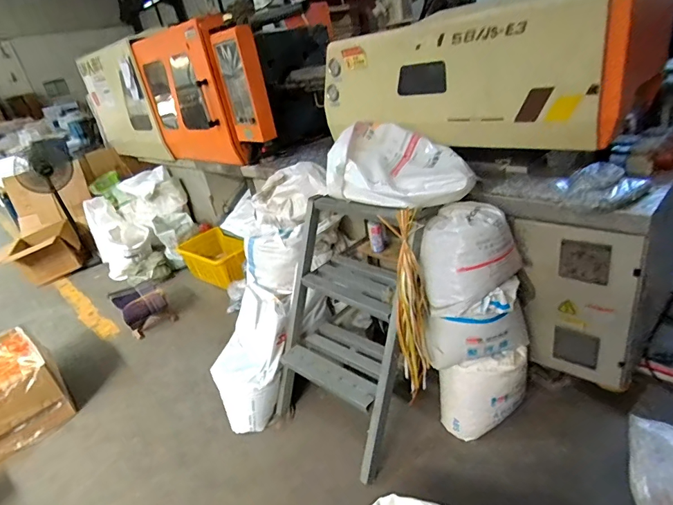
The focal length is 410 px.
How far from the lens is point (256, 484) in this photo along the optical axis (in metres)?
1.507

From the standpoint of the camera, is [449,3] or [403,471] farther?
[449,3]

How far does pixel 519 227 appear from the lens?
1.411 meters

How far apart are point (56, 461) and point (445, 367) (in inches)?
64.87

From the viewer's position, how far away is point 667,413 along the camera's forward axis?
1.499m

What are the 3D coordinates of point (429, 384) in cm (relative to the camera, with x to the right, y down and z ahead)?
(40.6, 57.3, 179.0)

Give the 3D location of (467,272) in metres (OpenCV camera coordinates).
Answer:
(0.412, 0.064, 1.296)

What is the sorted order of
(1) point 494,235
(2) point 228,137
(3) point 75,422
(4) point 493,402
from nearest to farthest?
1. (1) point 494,235
2. (4) point 493,402
3. (3) point 75,422
4. (2) point 228,137

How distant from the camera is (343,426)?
161.6 cm

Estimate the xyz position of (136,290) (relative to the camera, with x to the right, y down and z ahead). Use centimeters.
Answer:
(-115.3, 22.1, 237.0)

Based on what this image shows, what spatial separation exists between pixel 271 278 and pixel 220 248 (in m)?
1.061

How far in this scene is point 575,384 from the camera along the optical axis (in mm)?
1522

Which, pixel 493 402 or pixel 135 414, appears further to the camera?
pixel 135 414

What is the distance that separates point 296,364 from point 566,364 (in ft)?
3.311

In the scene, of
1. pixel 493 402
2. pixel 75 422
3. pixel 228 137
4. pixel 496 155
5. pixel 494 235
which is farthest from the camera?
pixel 228 137

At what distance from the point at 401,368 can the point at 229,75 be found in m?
1.667

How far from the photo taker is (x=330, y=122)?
1.929 m

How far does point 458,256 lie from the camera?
1.302 m

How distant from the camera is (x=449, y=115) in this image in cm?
158.3

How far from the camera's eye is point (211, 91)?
2.221m

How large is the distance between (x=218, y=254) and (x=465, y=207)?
1.966 meters

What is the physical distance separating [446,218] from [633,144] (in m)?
0.830
